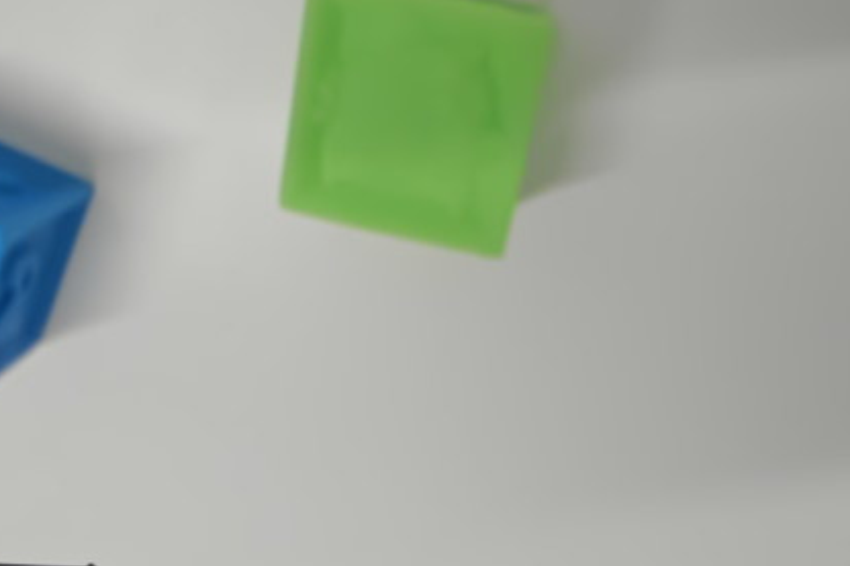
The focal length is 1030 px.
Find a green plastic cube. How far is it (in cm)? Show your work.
Position in the image: (423, 76)
Edge pixels: (299, 81), (529, 136)
Span in pixels = √((529 - 299)² + (136 - 81)²) = 236 px
True span ≈ 5.2 cm
Distance from the camera = focal length · true span / span in pixels = 1030 · 5.2 / 236 = 22.7 cm
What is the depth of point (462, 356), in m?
0.30
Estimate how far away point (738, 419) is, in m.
0.31
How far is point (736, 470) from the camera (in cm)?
31.6
